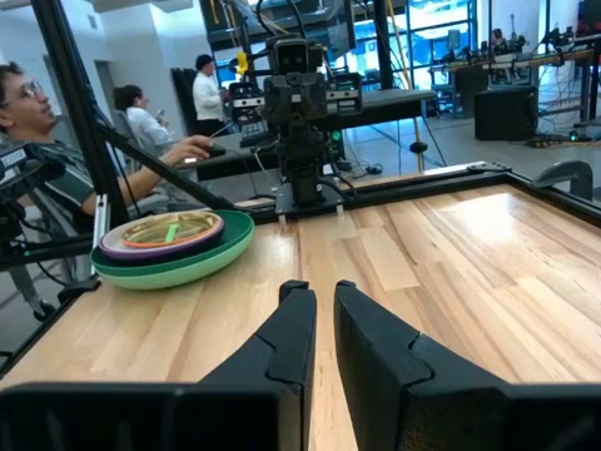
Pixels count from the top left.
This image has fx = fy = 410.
Measured from the camera, the surface at (179, 236) is 25.4 in away.
Between the surface at (324, 272) and the surface at (586, 144), the one lying at greater depth is the surface at (586, 144).
The estimated distance from the surface at (491, 62) to the surface at (179, 236) is 194.6 in.
The distance from the camera to the surface at (491, 62) comes out to 180.9 in.
The depth at the surface at (542, 333) is 14.1 in.
